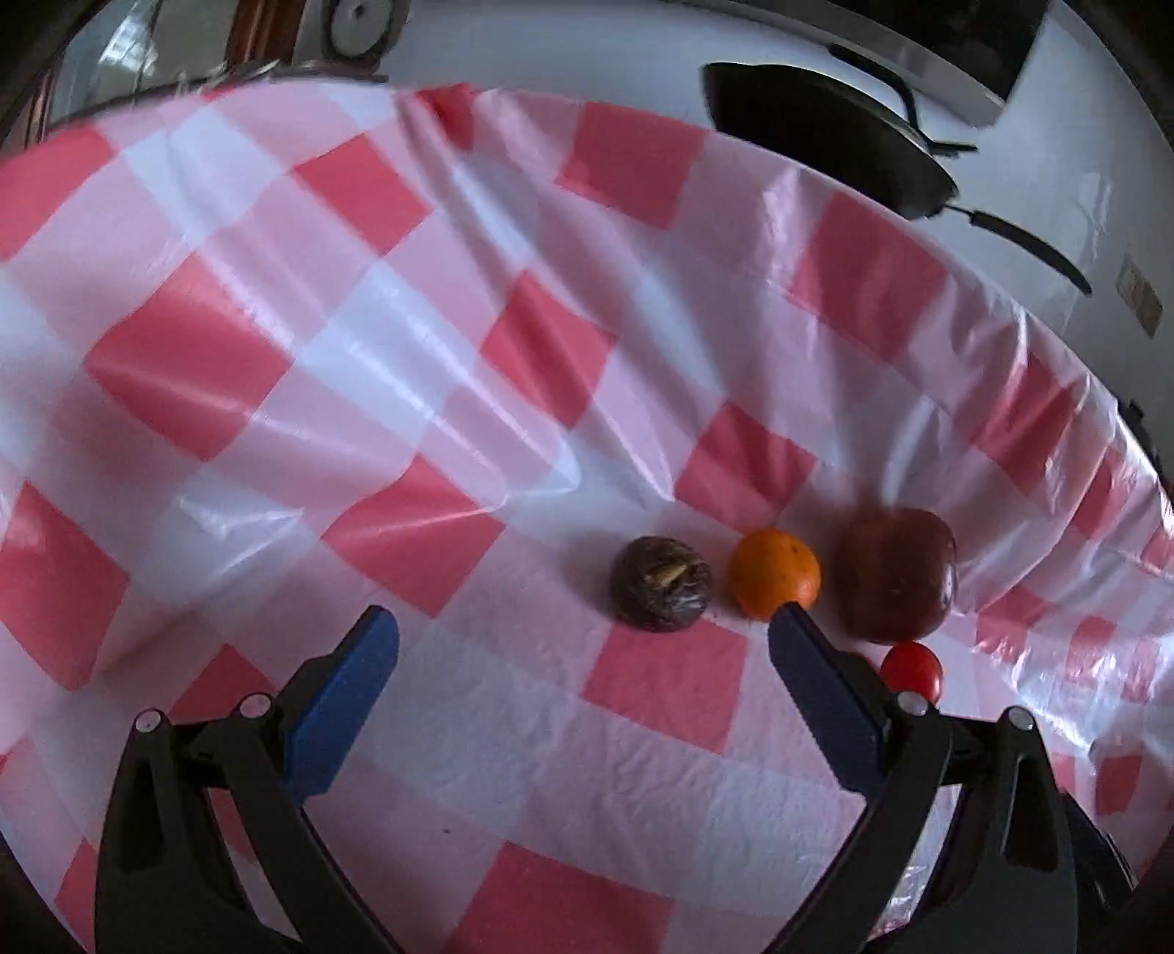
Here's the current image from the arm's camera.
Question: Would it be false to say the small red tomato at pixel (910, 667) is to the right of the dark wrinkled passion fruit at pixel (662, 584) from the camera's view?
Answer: No.

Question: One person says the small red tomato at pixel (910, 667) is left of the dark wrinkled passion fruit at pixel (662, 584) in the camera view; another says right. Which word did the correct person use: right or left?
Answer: Right.

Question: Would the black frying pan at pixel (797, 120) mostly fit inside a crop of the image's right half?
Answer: Yes.

